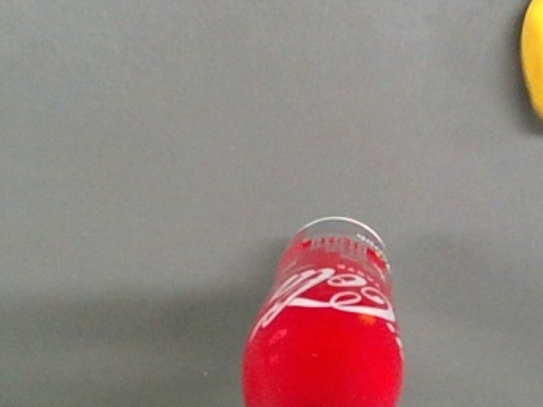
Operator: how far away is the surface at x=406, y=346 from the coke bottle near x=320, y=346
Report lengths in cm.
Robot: 23.4
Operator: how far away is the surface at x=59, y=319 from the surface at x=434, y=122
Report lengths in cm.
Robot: 26.5
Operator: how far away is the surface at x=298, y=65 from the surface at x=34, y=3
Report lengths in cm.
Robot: 15.4
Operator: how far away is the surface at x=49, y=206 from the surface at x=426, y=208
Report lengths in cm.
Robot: 23.0
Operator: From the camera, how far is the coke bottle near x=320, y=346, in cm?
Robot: 16.6
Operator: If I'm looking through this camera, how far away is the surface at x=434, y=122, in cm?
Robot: 35.6
